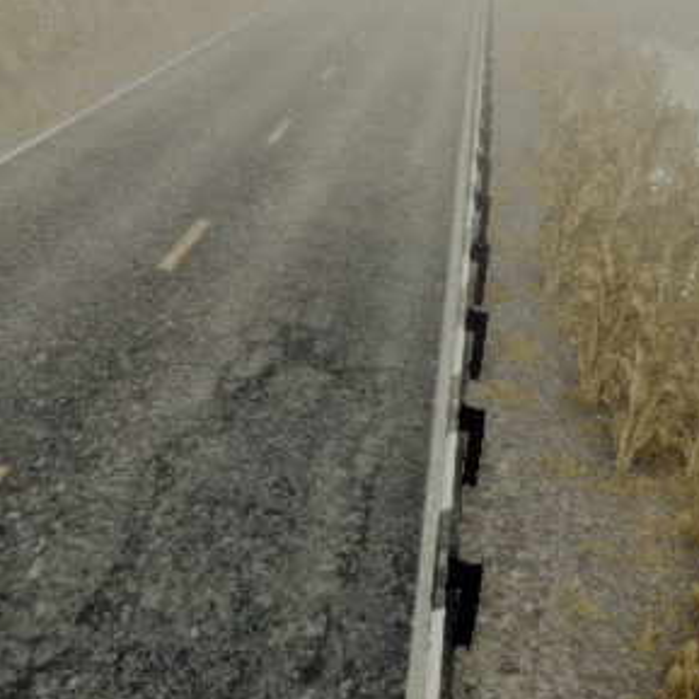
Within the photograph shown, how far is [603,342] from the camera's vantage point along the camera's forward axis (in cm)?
847

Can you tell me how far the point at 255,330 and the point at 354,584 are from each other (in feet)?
13.4

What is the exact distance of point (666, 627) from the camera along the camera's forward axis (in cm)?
581

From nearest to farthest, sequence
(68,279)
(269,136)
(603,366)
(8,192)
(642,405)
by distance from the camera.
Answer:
(642,405) → (603,366) → (68,279) → (8,192) → (269,136)

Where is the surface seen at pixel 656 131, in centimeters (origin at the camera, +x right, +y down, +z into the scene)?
(640, -445, 1583)

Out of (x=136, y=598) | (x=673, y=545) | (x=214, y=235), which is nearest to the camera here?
(x=136, y=598)

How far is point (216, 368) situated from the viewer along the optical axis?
28.2 feet

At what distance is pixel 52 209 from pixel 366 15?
21.3m

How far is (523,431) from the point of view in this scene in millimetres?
8237

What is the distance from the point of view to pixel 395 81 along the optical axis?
21.6m

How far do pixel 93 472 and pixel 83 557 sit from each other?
1.03m

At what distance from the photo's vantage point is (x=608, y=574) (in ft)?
20.8

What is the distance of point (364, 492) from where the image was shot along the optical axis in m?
6.99

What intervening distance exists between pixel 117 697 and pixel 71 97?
15512mm

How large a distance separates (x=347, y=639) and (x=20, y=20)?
1959 centimetres

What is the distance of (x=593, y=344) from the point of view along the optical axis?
27.8 feet

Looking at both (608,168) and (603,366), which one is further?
(608,168)

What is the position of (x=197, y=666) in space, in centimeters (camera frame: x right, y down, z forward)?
(-100, 217, 529)

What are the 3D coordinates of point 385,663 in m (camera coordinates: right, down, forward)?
(0.26, 2.26, 5.35)

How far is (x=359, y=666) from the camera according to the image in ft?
17.4

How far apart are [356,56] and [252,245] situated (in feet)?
46.0

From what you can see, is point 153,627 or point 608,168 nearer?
point 153,627
